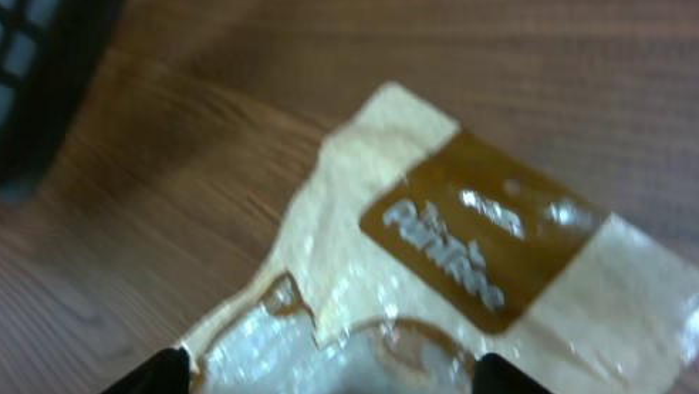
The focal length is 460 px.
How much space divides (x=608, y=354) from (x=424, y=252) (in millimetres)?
69

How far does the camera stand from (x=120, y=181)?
30.4 centimetres

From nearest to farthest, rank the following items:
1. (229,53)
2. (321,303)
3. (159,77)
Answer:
(321,303)
(229,53)
(159,77)

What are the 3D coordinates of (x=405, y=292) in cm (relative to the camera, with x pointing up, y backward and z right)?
(-3.5, -17.2, 2.1)

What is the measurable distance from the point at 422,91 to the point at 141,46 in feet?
0.733

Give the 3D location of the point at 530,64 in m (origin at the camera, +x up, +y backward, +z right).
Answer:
(0.056, -0.198, 0.077)

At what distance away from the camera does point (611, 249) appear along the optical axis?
16.8 cm

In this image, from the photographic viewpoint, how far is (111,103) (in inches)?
12.96

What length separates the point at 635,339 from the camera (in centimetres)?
15.6

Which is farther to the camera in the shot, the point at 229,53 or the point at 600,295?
the point at 229,53

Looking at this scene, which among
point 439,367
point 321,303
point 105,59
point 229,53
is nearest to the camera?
point 439,367

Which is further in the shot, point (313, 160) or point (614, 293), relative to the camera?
point (313, 160)

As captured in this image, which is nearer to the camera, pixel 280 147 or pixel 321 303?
pixel 321 303

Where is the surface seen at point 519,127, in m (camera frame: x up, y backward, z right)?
(0.029, -0.194, 0.070)

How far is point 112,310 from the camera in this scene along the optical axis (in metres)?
0.279

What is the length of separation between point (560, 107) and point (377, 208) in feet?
0.277

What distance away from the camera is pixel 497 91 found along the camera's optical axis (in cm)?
20.2

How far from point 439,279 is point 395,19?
0.451ft

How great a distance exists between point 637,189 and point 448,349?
0.295ft

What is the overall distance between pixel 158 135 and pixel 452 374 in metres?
0.234

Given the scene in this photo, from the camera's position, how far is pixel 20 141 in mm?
318

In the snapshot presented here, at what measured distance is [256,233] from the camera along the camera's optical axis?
24.2 cm

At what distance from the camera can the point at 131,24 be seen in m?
0.341
